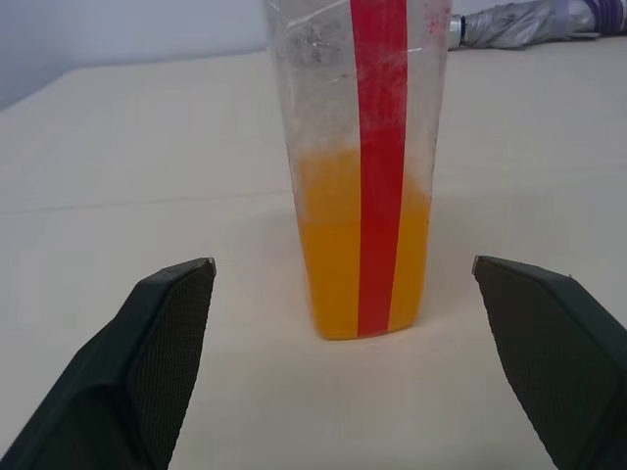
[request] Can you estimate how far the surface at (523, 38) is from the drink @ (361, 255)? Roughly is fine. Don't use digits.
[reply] Seventeen inches
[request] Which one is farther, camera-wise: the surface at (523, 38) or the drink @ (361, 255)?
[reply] The surface at (523, 38)
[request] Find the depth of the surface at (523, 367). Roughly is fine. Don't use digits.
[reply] Three inches
